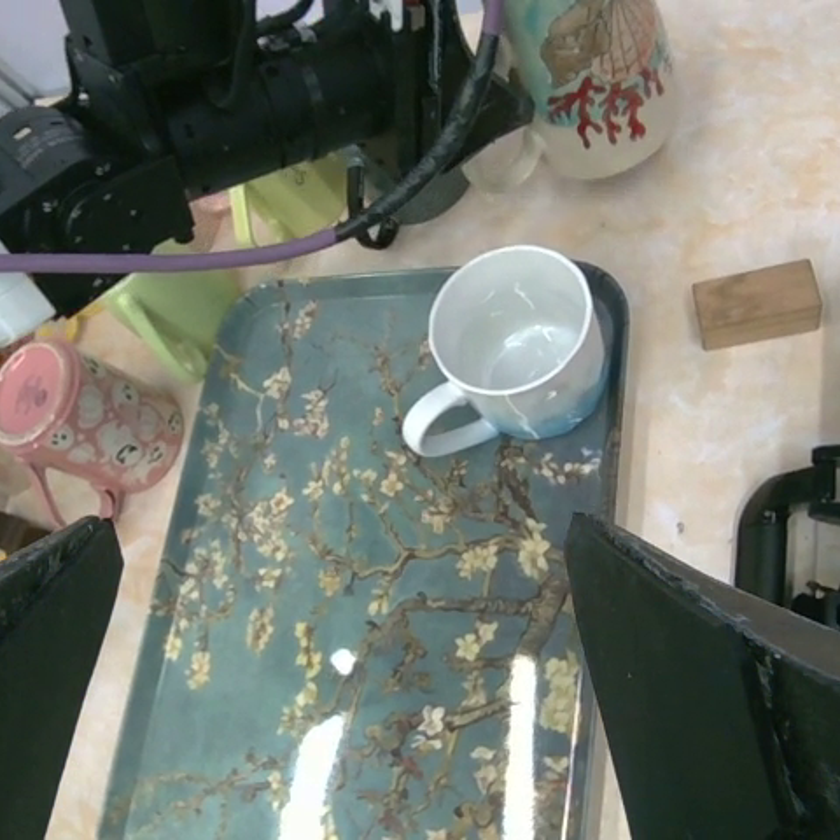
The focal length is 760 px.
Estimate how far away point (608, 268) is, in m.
0.485
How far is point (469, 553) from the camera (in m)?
0.457
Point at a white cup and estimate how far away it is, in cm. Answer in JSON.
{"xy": [511, 342], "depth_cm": 47.9}
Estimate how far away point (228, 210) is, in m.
0.653
